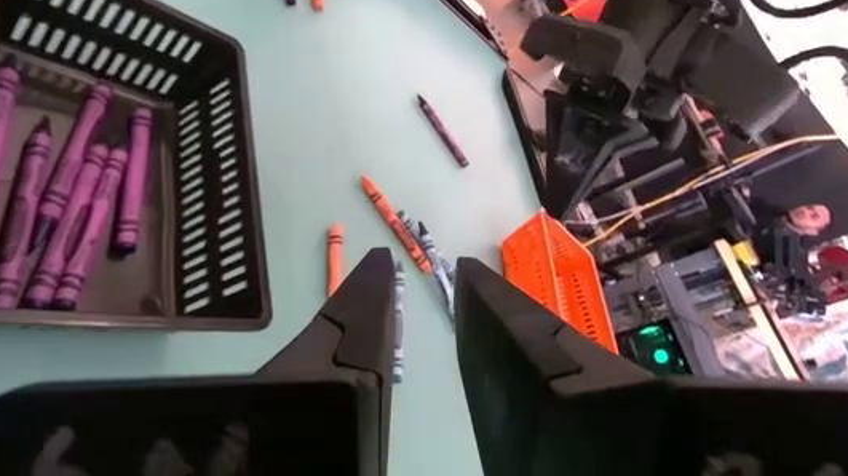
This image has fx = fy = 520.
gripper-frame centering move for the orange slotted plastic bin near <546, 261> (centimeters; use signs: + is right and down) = [+13.9, +17.5]
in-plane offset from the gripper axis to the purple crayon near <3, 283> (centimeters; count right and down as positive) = [-14.8, +4.1]
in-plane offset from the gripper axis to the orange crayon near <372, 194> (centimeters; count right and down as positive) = [-2.1, +8.9]
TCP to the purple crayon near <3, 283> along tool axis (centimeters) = 6.5
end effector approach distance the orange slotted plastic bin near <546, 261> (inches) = 13.0
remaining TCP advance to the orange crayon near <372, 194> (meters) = 0.281
